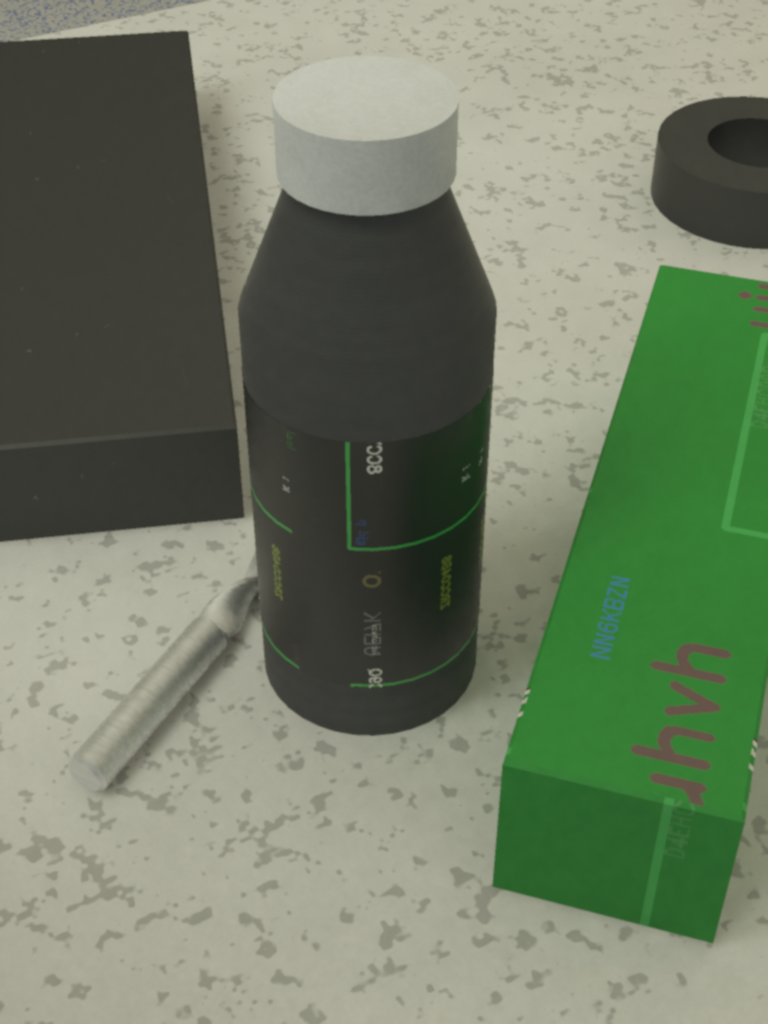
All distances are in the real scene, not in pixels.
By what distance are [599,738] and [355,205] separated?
0.329ft

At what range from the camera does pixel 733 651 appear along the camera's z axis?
0.909 ft

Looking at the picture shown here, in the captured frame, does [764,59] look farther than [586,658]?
Yes

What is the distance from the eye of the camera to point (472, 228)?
0.461m

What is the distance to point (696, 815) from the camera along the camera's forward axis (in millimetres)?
252

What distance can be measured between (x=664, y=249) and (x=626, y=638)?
0.204m

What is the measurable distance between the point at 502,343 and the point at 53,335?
0.405 ft

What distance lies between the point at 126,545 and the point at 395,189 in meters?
0.145

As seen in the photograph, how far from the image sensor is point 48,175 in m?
0.427

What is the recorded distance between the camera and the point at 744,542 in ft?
0.982

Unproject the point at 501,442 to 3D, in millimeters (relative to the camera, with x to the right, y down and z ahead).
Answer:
(30, -18, 383)

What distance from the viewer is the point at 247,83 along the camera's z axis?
1.755 feet

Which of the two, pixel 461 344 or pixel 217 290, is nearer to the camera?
pixel 461 344

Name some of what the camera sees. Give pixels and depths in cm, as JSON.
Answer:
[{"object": "box", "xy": [655, 633], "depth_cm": 28.1}]

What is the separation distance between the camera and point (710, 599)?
11.31 inches

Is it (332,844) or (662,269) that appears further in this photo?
(662,269)

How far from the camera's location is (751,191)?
440 mm

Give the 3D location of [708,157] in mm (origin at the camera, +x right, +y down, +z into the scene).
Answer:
(98, -108, 455)
